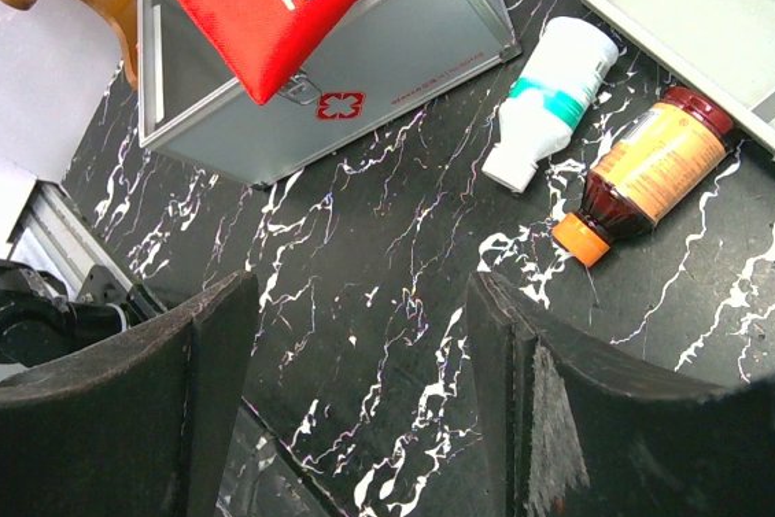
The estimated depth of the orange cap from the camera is 29cm.
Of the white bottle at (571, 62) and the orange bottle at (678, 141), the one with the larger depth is the white bottle.
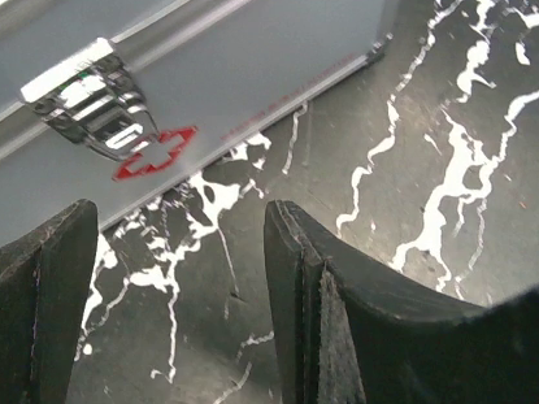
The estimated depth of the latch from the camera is 14cm.
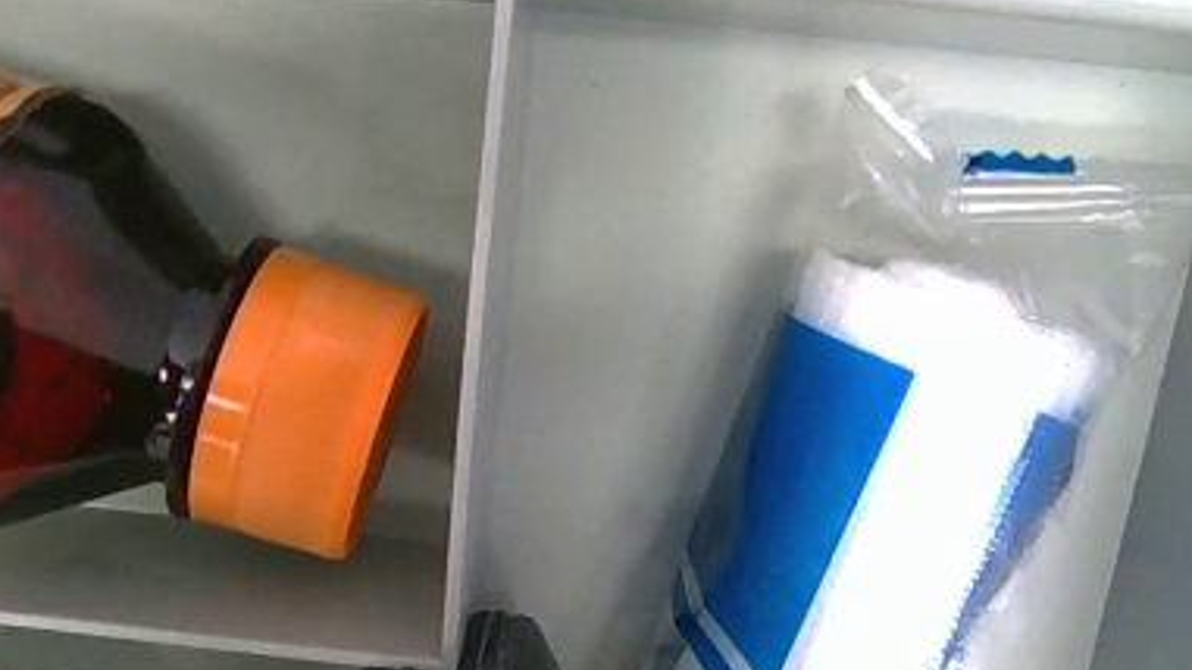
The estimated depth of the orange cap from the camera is 12cm.
